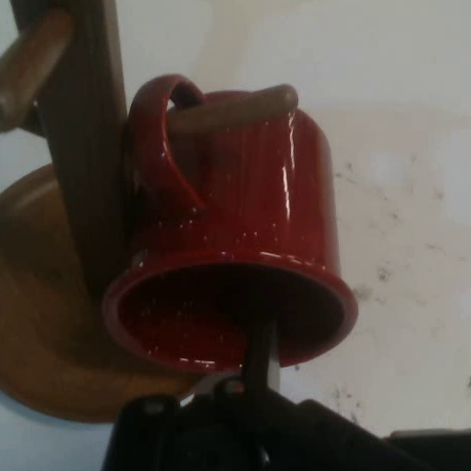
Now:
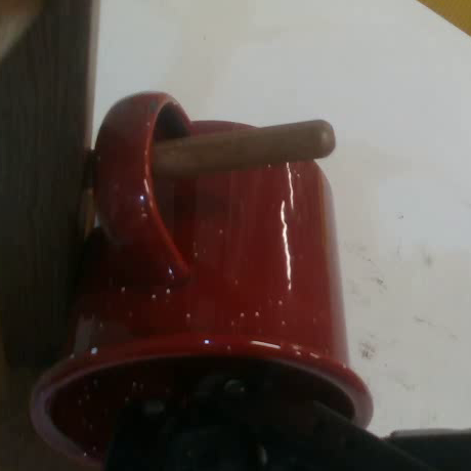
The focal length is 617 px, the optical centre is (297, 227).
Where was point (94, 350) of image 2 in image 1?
[141, 264]
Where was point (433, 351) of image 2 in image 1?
[444, 273]
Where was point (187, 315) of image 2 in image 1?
[205, 237]
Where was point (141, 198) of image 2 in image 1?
[163, 155]
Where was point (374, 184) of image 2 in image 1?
[389, 132]
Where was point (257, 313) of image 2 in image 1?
[256, 233]
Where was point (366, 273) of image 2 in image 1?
[382, 210]
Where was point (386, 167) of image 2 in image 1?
[401, 115]
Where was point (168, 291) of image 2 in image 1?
[190, 221]
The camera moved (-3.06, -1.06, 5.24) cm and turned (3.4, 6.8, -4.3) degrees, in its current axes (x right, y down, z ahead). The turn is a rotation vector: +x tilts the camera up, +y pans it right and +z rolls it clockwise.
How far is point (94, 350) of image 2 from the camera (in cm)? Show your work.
Match in image 1: (141, 264)
Lens distortion: small
With the camera's turn undone = (141, 264) rotated by (-3.4, -6.8, 4.3) degrees = (55, 288)
Shift in y = 288 - 350 = -62 px
Pixels from centre = 288 - 227 = 61 px
Depth = (focal length * move down - pixels from centre * move ahead) / shift = (617 * (-1.06) - 61 * 5.24) / (-62) = (-654.02 - 319.64) / (-62) = -973.66 / (-62) = 15.7 cm
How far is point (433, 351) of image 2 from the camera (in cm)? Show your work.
Match in image 1: (444, 273)
Lens distortion: small
With the camera's turn undone = (444, 273) rotated by (-3.4, -6.8, 4.3) degrees = (364, 317)
Shift in x = 364 - 433 = -69 px
Pixels from centre = 364 - 297 = 67 px
Depth = (focal length * move right - pixels from centre * move ahead) / shift = (617 * (-3.06) - 67 * 5.24) / (-69) = (-1888.02 - 351.08) / (-69) = -2239.1 / (-69) = 32.5 cm
